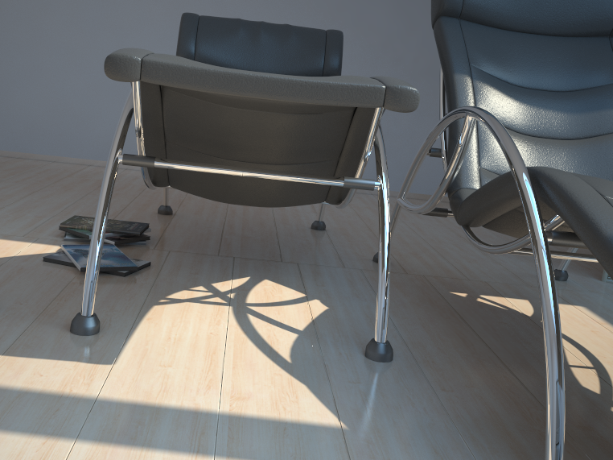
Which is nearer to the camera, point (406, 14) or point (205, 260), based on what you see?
point (205, 260)

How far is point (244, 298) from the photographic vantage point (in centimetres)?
225

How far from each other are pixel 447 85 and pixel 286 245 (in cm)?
105

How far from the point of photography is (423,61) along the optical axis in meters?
4.97

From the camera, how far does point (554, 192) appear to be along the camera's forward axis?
150 cm

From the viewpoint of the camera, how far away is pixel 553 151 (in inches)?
93.1

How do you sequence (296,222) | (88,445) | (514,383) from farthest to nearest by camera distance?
(296,222)
(514,383)
(88,445)

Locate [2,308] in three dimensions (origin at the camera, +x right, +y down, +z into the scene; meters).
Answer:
(-0.82, 0.21, 1.89)

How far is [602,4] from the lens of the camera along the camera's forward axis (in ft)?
8.49

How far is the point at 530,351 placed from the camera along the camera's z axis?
6.82 feet

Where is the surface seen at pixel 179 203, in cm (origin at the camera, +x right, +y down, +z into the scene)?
(-69, -14, 383)

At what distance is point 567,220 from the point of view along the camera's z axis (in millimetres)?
1441

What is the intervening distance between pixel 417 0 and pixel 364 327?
11.1 ft

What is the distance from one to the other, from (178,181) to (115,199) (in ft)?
4.82

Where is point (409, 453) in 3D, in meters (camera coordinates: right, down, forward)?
(0.20, 0.43, 1.38)

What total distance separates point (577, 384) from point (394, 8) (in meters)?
3.57

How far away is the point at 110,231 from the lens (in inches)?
108

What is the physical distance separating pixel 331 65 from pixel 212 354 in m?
1.71

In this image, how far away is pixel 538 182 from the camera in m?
1.57

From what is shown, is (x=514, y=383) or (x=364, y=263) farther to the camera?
(x=364, y=263)

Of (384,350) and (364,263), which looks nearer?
(384,350)

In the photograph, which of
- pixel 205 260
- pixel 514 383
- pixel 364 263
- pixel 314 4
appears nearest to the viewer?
pixel 514 383

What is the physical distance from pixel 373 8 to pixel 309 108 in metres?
3.25
